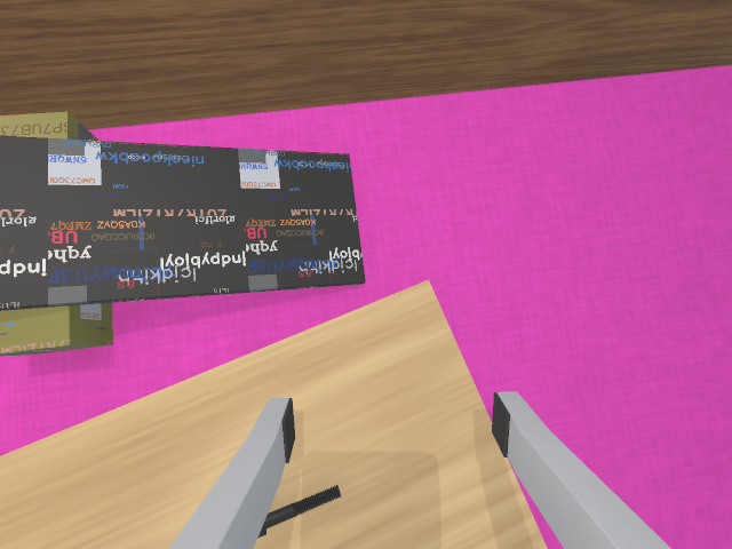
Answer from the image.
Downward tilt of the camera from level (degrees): 79
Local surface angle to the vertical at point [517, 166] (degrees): 90
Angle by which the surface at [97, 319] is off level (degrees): 90
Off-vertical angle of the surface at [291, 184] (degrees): 75
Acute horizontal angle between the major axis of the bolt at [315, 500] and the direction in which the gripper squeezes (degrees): 18
